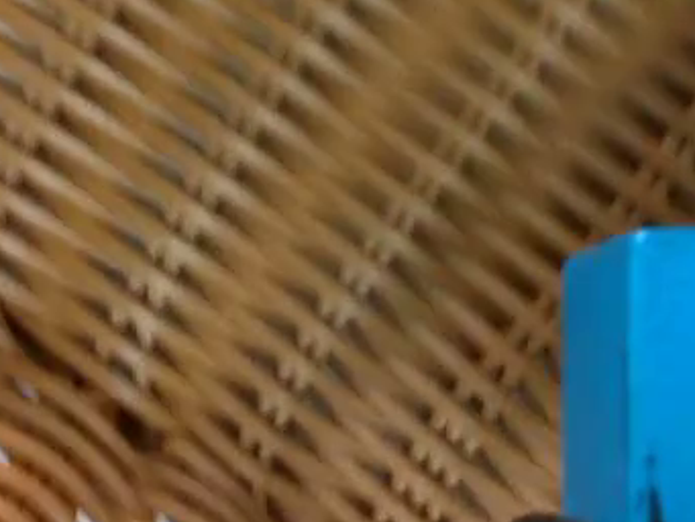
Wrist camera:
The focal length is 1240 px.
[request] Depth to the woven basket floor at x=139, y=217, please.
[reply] 19.8cm
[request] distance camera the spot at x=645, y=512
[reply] 10.3cm
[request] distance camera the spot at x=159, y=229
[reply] 19.8cm
